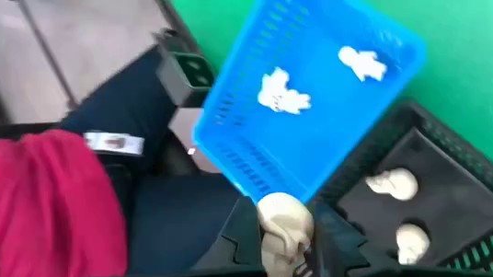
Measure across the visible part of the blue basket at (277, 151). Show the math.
Physical span ≈ 11.3 cm
Edges: (237, 39), (360, 139)
Apparent span = sqrt((360 - 237)^2 + (139 - 39)^2) = 159 px
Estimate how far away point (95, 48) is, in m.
1.752
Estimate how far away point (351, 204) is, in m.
0.253
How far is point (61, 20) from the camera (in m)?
1.946
